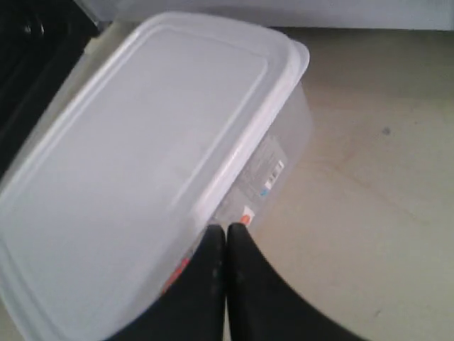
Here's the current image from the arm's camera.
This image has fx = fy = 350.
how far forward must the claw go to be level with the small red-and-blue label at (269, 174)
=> 6.6 cm ahead.
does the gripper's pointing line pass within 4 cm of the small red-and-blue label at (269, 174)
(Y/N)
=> Y.
